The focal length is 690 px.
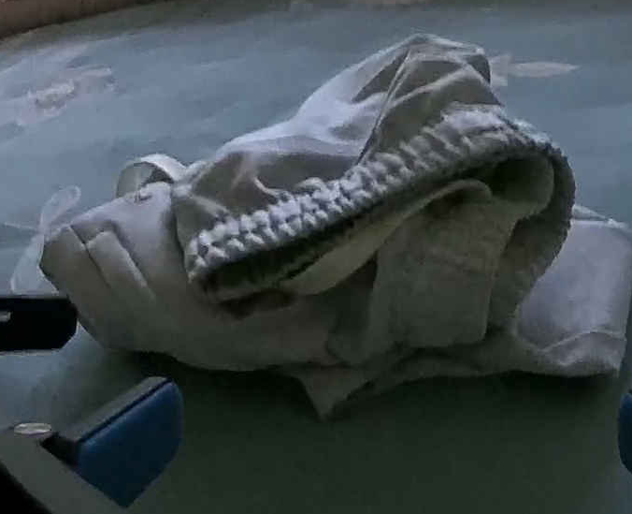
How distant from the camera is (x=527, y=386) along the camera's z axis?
262 millimetres

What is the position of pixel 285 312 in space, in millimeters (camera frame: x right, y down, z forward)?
(-12, 21, 264)

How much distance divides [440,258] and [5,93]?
31.02 inches

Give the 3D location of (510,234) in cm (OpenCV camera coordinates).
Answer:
(7.3, -0.8, 25.2)

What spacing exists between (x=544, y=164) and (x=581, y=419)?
0.326 feet

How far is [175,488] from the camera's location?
0.853ft

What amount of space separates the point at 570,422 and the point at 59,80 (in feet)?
2.54

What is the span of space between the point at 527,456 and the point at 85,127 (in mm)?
540

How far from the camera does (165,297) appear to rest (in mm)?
275

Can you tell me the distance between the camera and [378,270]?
0.810ft

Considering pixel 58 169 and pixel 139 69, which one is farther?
pixel 139 69

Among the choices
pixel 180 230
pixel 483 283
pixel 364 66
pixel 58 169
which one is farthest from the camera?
pixel 58 169

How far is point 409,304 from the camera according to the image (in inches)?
9.61

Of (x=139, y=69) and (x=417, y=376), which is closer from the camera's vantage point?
(x=417, y=376)

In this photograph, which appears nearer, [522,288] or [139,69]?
[522,288]

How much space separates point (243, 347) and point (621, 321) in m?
0.15

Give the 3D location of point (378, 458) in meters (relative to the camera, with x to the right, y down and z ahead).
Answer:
(0.022, 0.075, 0.252)

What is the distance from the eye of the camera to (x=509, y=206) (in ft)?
0.81

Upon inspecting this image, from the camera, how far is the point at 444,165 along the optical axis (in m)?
0.25

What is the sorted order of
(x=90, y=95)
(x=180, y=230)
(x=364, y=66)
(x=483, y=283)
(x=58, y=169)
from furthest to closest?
(x=90, y=95) → (x=58, y=169) → (x=364, y=66) → (x=180, y=230) → (x=483, y=283)

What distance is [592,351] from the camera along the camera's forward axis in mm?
242

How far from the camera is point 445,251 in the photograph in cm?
24.3

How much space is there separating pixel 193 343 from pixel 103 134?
1.301ft
